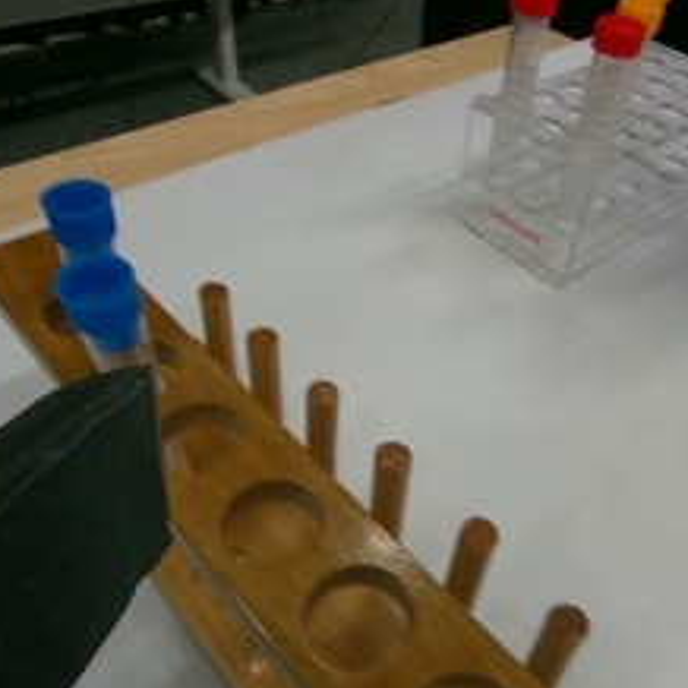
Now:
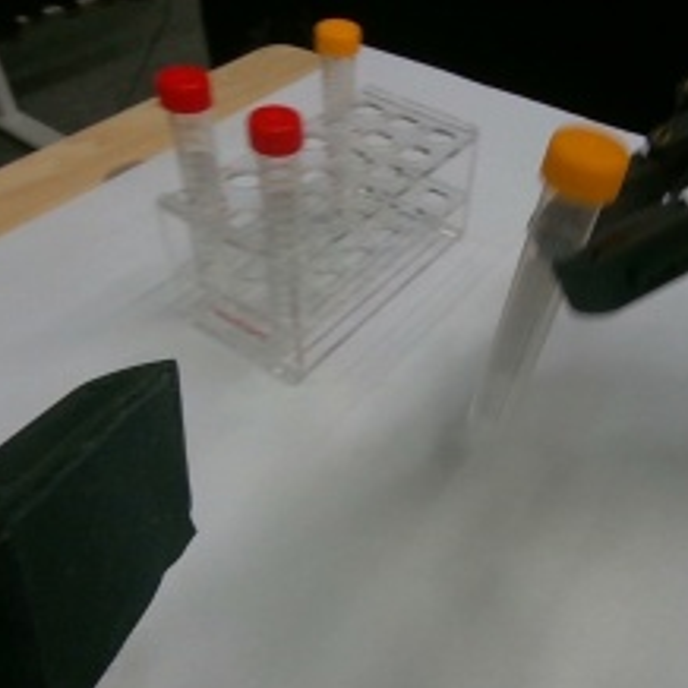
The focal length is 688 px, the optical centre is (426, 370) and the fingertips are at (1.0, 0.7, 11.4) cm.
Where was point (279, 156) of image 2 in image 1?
[619, 57]
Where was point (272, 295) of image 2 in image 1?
[561, 199]
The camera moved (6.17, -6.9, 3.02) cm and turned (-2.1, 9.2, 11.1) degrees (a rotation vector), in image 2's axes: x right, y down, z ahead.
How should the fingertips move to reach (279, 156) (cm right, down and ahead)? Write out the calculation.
Match in image 1: (619, 57)
Lens distortion: small
With the camera's turn undone = (619, 57) rotated by (2.1, -9.2, -11.1) degrees = (442, 14)
Parallax in x = 442 - 279 = 163 px
Pixels from centre = 442 - 426 = 16 px
Depth = (focal length · move right - pixels from centre · move ahead) / parallax = (688 · 6.17 - 16 · 3.02) / 163 = (4244.96 - 48.32) / 163 = 4196.64 / 163 = 25.7 cm
Right of the camera = (x - centre x) · depth / focal length = (279 - 426) · 25.7 / 688 = -5.5 cm
Down from the camera = (y - centre y) · depth / focal length = (156 - 370) · 25.7 / 688 = -8.0 cm
From the fingertips = (right, down, depth) - fingertips = (-5.5, -8.0, 25.7) - (1.0, 0.7, 11.4) = (-6.5, -8.7, 14.3) cm
Between the fingers? no
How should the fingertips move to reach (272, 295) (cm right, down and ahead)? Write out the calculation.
Match in image 1: (561, 199)
Lens distortion: small
With the camera's turn undone = (561, 199) rotated by (2.1, -9.2, -11.1) degrees = (413, 163)
Parallax in x = 413 - 272 = 141 px
Pixels from centre = 413 - 426 = -13 px
Depth = (focal length · move right - pixels from centre · move ahead) / parallax = (688 · 6.17 - (-13) · 3.02) / 141 = (4244.96 - (-39.26)) / 141 = 4284.22 / 141 = 30.4 cm
Right of the camera = (x - centre x) · depth / focal length = (272 - 426) · 30.4 / 688 = -6.8 cm
Down from the camera = (y - centre y) · depth / focal length = (295 - 370) · 30.4 / 688 = -3.3 cm
From the fingertips = (right, down, depth) - fingertips = (-6.8, -3.3, 30.4) - (1.0, 0.7, 11.4) = (-7.8, -4.0, 19.0) cm
Between the fingers? no
